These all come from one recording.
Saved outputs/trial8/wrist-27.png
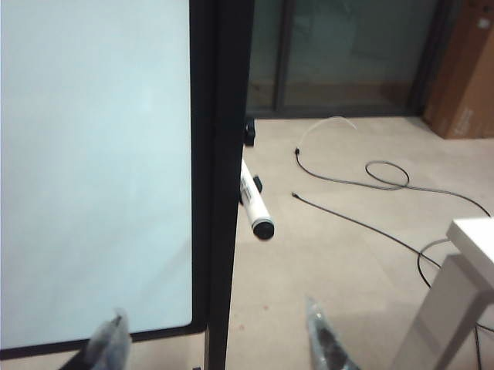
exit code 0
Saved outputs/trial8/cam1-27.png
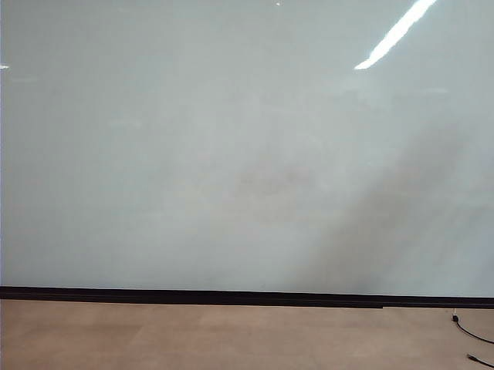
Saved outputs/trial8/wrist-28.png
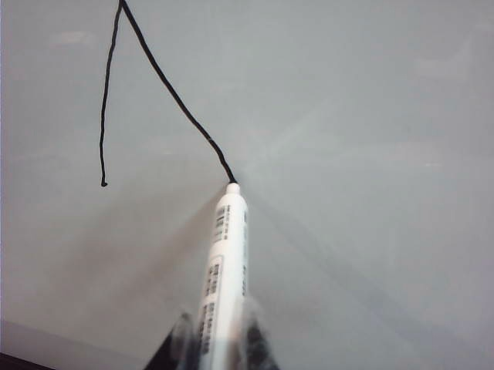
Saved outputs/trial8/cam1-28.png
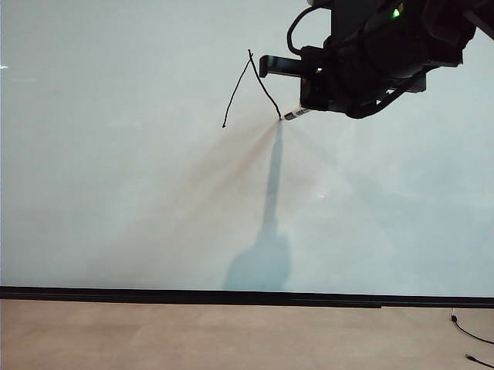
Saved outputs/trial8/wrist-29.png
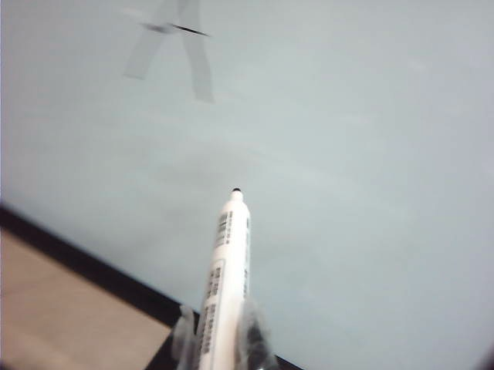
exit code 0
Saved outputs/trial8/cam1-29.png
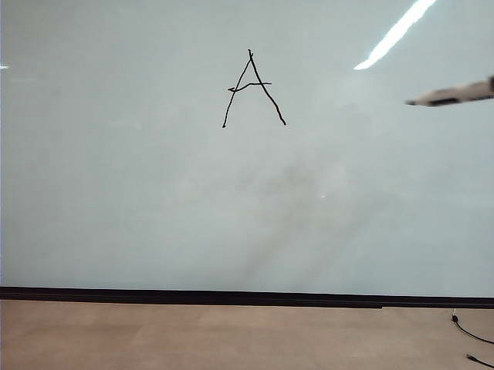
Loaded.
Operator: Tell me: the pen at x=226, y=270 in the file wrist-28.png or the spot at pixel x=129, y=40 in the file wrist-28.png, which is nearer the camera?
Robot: the pen at x=226, y=270 in the file wrist-28.png
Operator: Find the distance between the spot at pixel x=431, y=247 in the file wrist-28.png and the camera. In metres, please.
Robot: 0.18 meters
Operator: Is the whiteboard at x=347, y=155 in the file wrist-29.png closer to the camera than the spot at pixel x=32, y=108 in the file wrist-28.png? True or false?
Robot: false
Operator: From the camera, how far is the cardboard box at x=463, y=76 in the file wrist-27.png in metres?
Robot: 2.20 meters
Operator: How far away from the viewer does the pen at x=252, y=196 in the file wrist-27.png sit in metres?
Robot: 0.27 meters
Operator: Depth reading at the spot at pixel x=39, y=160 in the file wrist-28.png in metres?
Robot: 0.22 meters
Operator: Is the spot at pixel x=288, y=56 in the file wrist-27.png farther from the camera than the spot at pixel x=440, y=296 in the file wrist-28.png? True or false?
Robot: true
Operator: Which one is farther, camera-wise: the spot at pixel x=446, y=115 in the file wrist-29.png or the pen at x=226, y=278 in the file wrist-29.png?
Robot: the spot at pixel x=446, y=115 in the file wrist-29.png
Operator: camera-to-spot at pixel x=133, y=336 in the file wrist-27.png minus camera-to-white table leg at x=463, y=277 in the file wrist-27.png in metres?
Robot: -0.06 meters
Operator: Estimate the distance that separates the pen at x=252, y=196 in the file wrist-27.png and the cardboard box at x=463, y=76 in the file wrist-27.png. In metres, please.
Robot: 2.44 meters
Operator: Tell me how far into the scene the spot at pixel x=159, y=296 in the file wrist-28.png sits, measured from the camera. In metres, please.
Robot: 0.25 meters
